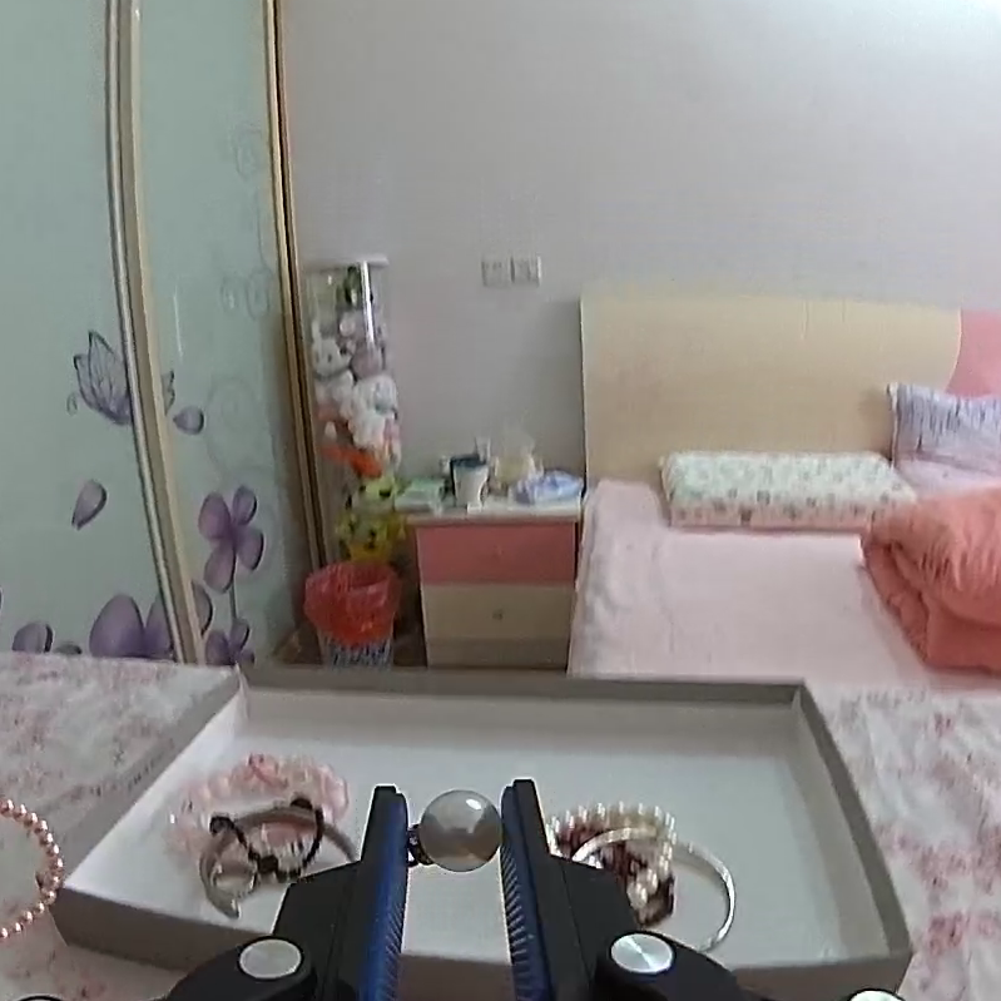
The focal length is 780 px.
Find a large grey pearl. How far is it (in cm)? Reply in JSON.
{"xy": [460, 832], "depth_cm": 11.6}
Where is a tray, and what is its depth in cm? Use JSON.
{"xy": [845, 808], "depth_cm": 29.3}
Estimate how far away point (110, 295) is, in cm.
140.5
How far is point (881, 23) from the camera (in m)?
1.57
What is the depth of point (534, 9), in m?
1.80
